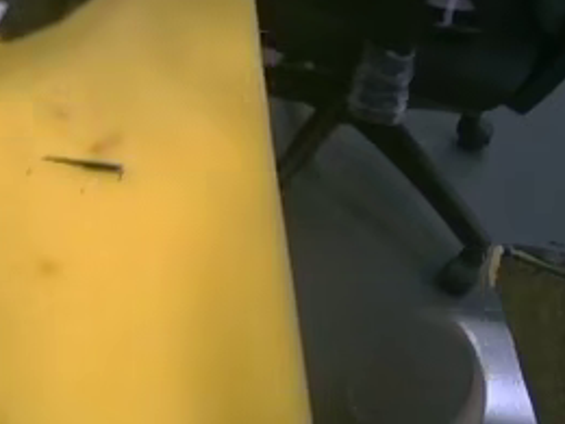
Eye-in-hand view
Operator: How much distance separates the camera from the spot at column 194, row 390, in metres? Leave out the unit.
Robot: 0.186
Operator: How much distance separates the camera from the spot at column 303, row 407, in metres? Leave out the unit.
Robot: 0.190
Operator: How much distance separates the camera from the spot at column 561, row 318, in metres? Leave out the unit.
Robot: 0.095
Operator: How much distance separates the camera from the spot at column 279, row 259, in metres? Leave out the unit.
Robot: 0.219
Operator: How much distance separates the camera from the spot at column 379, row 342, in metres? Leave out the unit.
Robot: 0.413
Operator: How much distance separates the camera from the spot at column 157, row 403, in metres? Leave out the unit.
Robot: 0.181
